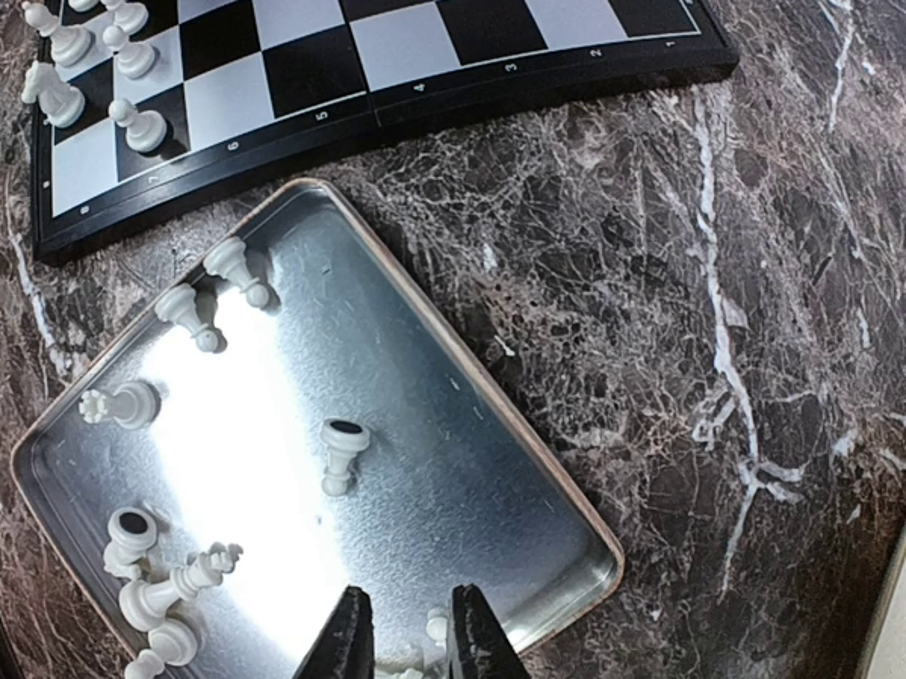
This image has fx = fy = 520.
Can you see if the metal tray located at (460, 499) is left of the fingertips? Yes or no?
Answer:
No.
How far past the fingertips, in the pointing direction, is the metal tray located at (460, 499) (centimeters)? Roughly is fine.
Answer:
About 6 centimeters.
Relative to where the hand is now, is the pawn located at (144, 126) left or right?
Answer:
Left.
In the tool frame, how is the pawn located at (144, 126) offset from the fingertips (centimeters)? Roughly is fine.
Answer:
9 centimeters left / 9 centimeters up / 11 centimeters forward.
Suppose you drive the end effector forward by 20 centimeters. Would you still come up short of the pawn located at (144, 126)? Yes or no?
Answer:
No.
